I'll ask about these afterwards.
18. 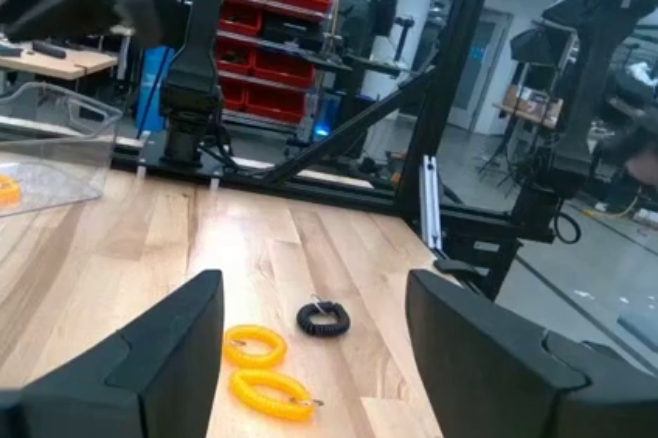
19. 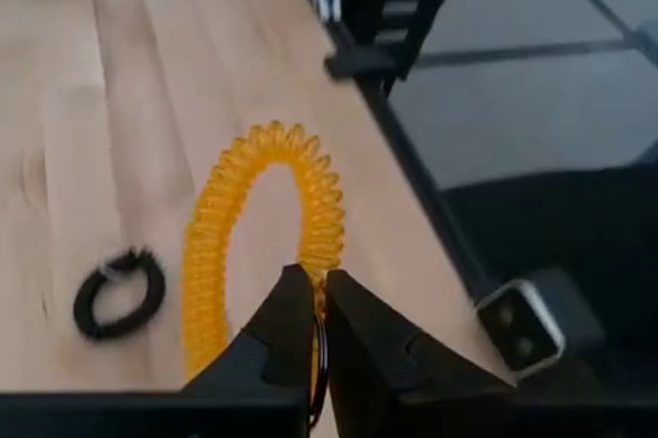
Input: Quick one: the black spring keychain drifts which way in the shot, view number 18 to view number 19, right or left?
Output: Left.
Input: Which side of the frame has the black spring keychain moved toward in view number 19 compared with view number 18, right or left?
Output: Left.
